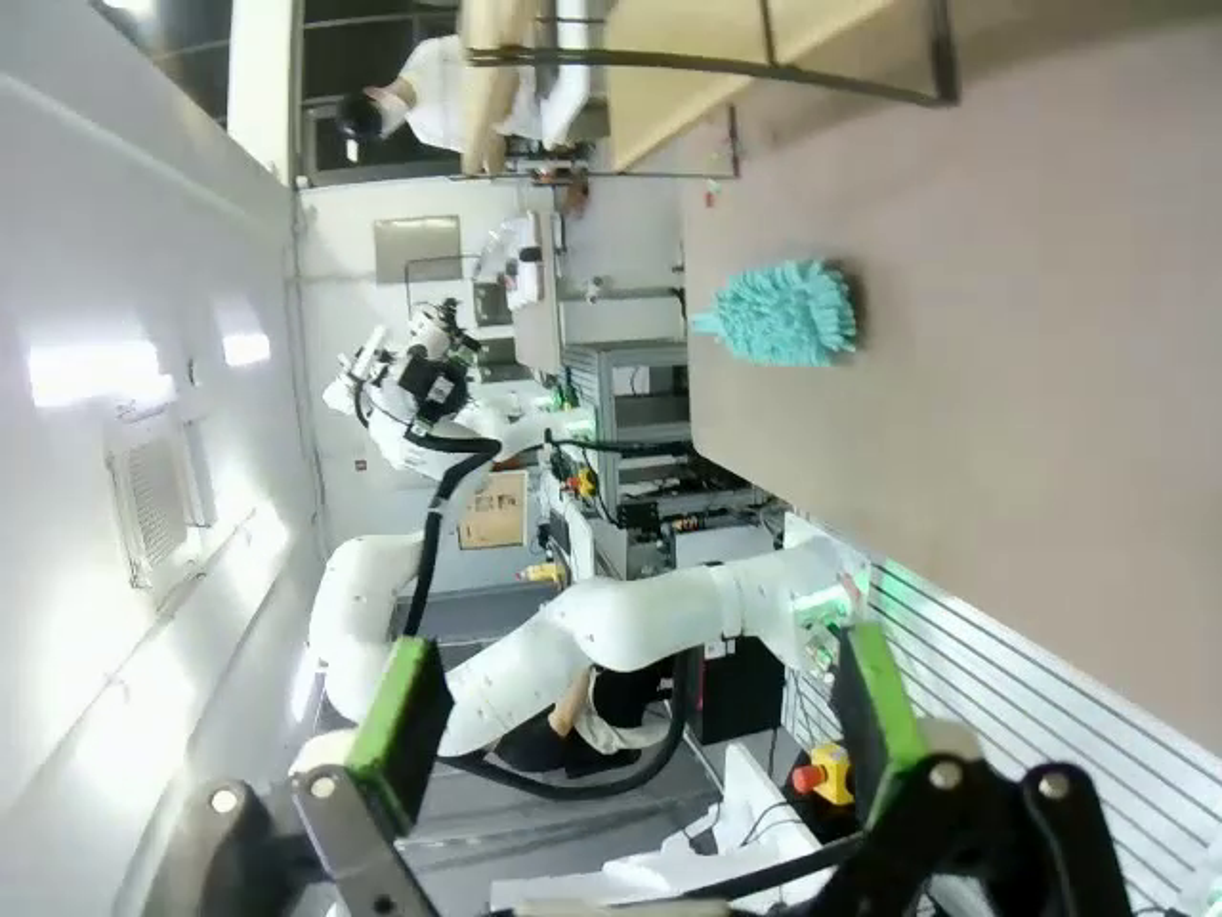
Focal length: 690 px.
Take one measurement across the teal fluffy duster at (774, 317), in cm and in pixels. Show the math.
Physical size ≈ 10.1 cm
Endpoints: (774, 266), (774, 363)
Size in pixels = 363 - 266 = 97 px
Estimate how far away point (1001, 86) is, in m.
0.382
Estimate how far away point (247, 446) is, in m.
4.135
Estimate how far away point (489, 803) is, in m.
3.771
